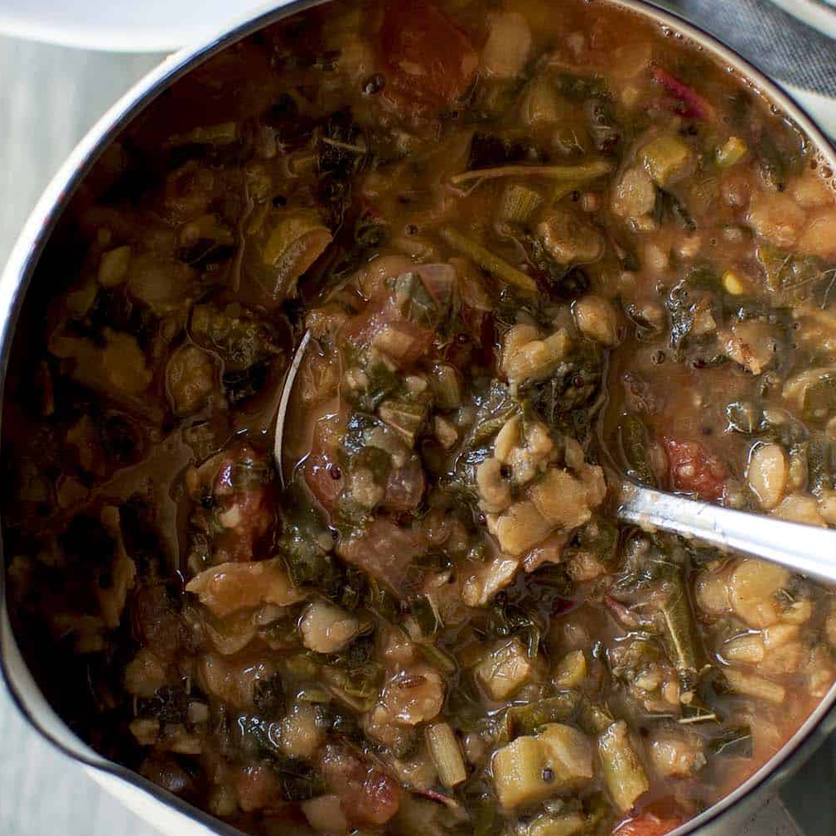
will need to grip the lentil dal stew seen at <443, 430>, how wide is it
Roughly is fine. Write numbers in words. one hundred sixty-five millimetres
